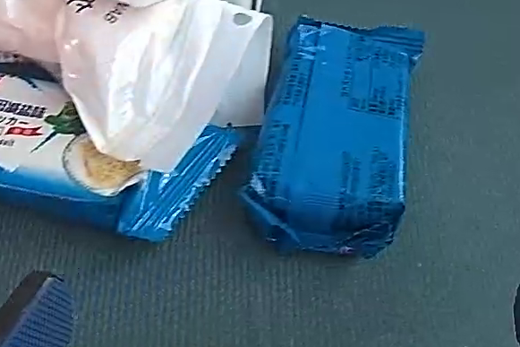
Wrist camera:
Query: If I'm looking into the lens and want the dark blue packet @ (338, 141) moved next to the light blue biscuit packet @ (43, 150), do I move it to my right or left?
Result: right
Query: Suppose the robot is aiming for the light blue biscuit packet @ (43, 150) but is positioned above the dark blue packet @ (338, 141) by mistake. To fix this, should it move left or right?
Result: left
